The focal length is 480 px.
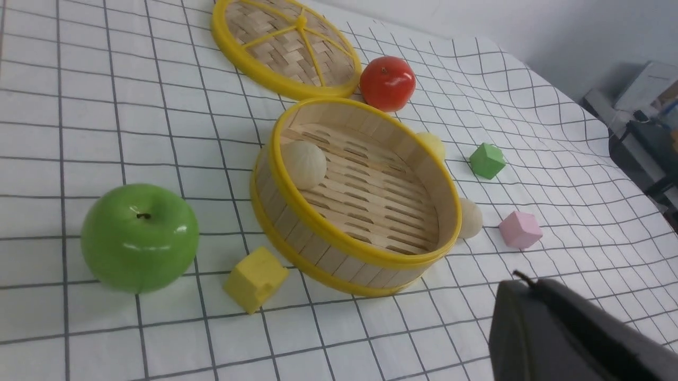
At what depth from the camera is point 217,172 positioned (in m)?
0.481

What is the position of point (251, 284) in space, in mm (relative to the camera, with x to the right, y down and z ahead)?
(-72, 70, 381)

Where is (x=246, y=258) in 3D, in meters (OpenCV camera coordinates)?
(-0.078, 0.051, 0.391)

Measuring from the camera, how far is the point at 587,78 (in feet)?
4.338

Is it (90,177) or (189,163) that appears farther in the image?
(189,163)

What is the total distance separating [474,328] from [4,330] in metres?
0.419

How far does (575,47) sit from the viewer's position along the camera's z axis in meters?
1.190

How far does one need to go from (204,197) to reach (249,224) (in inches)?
1.94

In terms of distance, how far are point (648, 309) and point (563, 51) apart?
711 millimetres

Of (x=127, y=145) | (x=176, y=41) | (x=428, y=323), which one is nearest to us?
(x=127, y=145)

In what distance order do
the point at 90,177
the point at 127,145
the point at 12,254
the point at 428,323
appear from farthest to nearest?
the point at 428,323
the point at 127,145
the point at 90,177
the point at 12,254

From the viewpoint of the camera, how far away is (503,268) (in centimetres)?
61.5

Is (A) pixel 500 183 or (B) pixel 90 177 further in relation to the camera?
(A) pixel 500 183

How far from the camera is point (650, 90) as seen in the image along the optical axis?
4.874 ft

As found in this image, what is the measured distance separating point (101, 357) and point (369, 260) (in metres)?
0.218

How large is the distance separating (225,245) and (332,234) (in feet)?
0.327

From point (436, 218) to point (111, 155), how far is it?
13.47 inches

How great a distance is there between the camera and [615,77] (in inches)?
53.91

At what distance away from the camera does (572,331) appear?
94mm

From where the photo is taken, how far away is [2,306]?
1.044 ft

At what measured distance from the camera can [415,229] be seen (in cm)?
52.3

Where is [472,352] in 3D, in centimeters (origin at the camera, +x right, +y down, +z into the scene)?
(13.4, 16.1, 49.2)

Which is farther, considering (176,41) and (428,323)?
(176,41)
